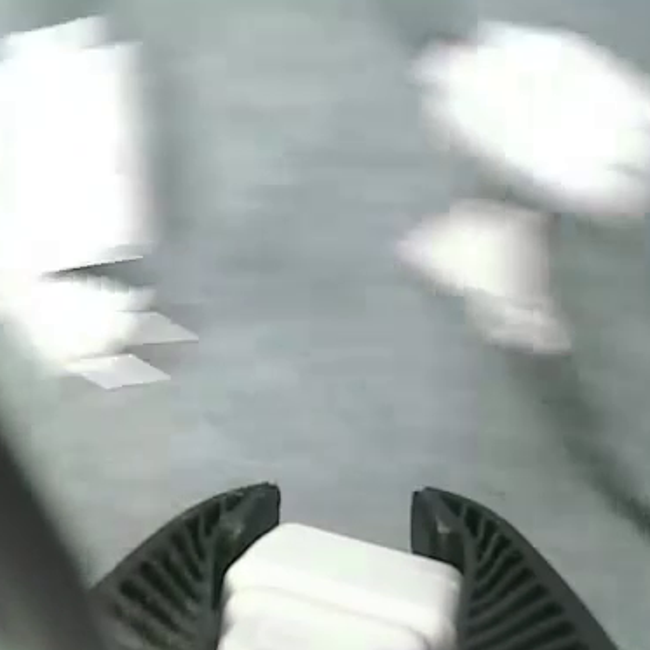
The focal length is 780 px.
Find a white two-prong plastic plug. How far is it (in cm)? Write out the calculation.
Location: (558, 117)
Edge pixels: (512, 185), (595, 46)
Apparent span = sqrt((595 - 512)^2 + (185 - 46)^2) = 162 px
Real span ≈ 4.2 cm
Depth = focal length * real span / apparent span = 780 * 4.2 / 162 = 20.2 cm
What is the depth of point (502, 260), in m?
0.218
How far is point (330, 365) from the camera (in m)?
0.220
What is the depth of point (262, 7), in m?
0.205
